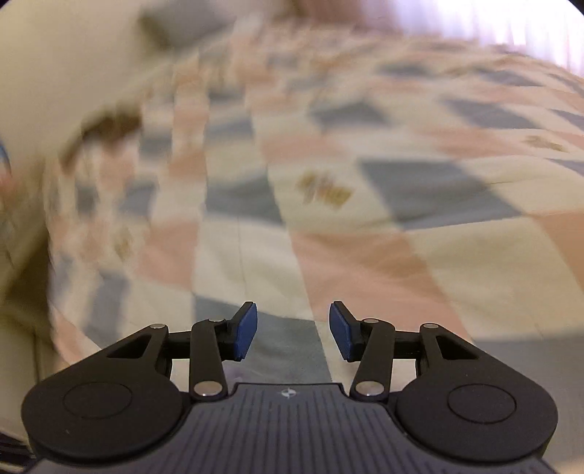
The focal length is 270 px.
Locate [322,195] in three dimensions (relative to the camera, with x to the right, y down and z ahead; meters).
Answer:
(0.040, -0.074, 0.365)

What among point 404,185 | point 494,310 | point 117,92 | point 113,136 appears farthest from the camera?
point 117,92

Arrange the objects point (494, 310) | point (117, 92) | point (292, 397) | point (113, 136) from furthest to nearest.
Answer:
point (117, 92), point (113, 136), point (494, 310), point (292, 397)

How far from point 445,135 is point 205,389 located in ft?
1.539

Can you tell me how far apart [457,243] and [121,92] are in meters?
1.473

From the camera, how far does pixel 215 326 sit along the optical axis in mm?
96

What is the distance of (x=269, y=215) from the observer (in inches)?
14.41

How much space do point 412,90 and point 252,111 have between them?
39.0 centimetres

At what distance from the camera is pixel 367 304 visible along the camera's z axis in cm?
25.2

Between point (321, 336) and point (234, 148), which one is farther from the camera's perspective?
point (234, 148)

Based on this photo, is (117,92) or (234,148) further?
(117,92)

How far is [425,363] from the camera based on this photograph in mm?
71

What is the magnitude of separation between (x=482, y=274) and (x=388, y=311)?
10.8 centimetres

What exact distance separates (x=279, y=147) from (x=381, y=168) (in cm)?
19.8

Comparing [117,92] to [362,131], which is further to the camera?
[117,92]

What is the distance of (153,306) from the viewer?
12.05 inches

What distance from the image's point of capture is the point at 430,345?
0.249 ft

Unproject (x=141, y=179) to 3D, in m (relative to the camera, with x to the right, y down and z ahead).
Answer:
(-0.355, -0.167, 0.560)

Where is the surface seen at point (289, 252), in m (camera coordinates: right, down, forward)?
(-0.003, 0.002, 0.317)

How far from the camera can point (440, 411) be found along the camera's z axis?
45 millimetres

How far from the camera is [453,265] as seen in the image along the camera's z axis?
24.7 centimetres

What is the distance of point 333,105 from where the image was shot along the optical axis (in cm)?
53.0

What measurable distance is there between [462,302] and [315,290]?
0.149 metres
